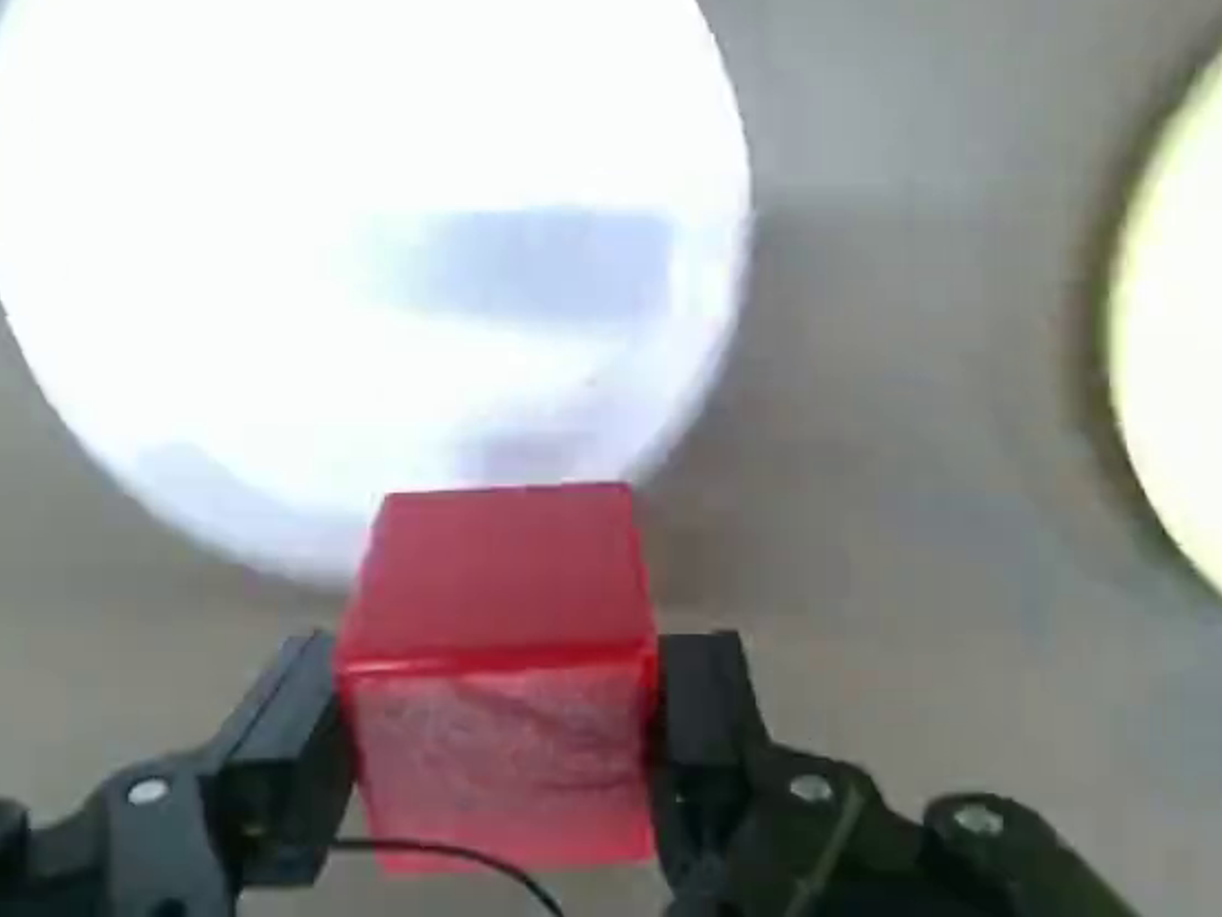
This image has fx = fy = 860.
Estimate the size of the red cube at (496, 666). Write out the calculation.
Real size: about 5.9 cm
Opposite edges: (487, 491), (507, 858)
Size in pixels = sqrt((507 - 487)^2 + (858 - 491)^2) = 368 px
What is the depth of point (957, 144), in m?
0.21
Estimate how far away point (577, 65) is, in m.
0.20
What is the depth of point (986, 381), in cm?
22.4
